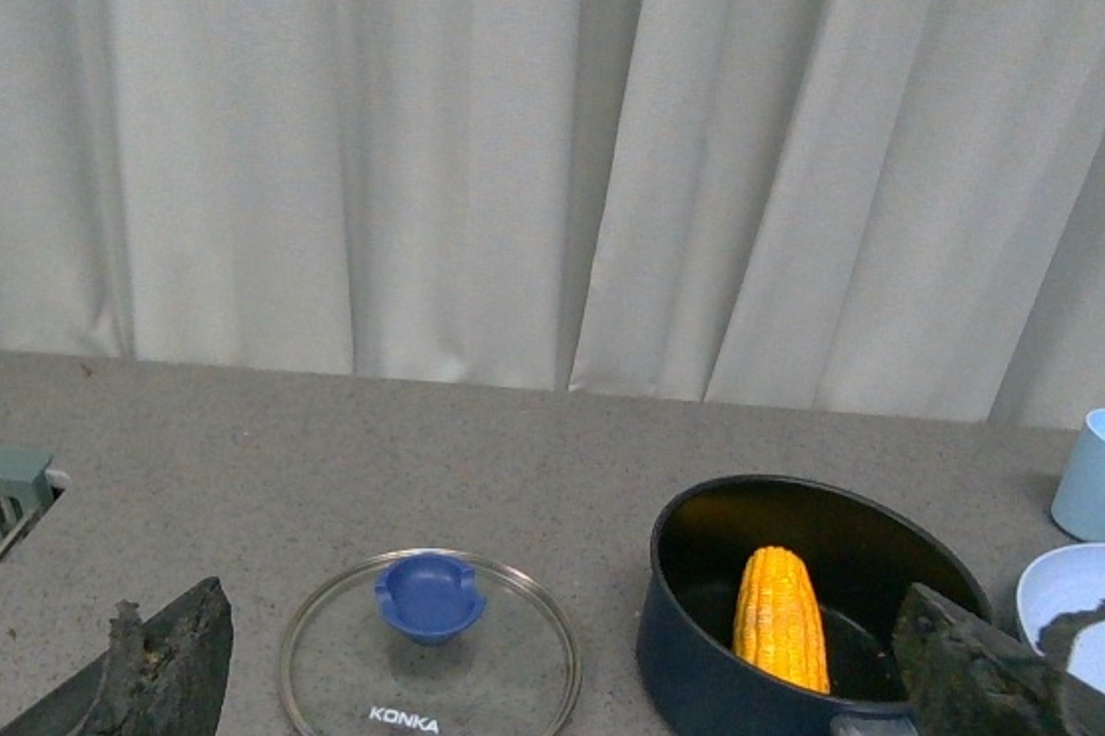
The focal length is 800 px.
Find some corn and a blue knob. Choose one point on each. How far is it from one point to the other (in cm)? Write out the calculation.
Corn: at (778, 615), depth ≈ 42.3 cm
Blue knob: at (429, 599), depth ≈ 43.6 cm
Offset in the image plane ≈ 18.7 cm
Depth offset = 43.6 - 42.3 = 1.3 cm
Straight-line distance = √(offset in the image plane² + depth offset²) = √(18.7² + 1.3²) = 18.7 cm
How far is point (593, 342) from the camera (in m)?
0.696
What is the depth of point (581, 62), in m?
0.586
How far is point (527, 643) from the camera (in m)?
0.469
